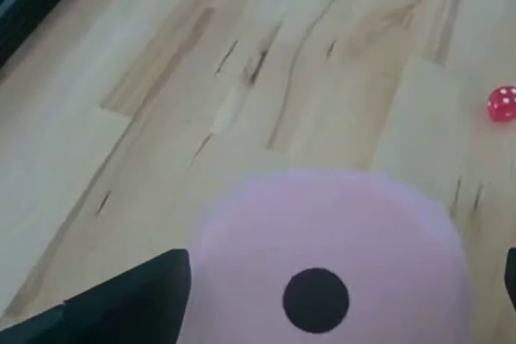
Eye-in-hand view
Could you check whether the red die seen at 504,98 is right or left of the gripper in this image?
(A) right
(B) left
A
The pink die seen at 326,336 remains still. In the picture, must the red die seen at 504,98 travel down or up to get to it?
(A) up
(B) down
B
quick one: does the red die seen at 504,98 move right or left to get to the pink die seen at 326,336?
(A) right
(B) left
B
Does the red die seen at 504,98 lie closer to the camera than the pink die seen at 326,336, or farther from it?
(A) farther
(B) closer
A
